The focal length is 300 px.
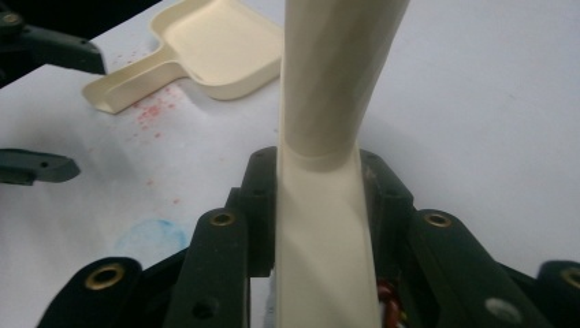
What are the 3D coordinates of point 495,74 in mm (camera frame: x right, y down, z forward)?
(147, -64, 210)

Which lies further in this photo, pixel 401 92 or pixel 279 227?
pixel 401 92

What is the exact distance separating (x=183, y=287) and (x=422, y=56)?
244 mm

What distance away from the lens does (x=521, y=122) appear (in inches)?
7.24

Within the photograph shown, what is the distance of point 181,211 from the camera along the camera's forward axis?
191 mm

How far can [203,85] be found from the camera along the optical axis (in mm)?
236

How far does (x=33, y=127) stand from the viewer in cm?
27.0

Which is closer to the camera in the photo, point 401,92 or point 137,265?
point 137,265

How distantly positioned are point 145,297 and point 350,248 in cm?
5.1

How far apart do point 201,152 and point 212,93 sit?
0.173ft

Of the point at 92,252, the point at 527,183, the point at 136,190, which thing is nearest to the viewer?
the point at 527,183

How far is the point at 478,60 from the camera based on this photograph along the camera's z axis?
22.0 cm

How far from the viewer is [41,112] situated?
281 millimetres

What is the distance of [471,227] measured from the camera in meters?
0.153

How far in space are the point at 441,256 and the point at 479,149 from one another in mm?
147

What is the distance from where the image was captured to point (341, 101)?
80 mm

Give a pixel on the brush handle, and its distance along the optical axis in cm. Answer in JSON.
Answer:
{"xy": [328, 137], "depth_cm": 9.2}

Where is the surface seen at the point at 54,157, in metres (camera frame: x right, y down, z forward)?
(-0.122, -0.004, 0.153)

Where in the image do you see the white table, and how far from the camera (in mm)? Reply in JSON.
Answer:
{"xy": [480, 103], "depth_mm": 198}

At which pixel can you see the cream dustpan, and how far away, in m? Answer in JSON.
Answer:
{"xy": [220, 47], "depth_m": 0.288}
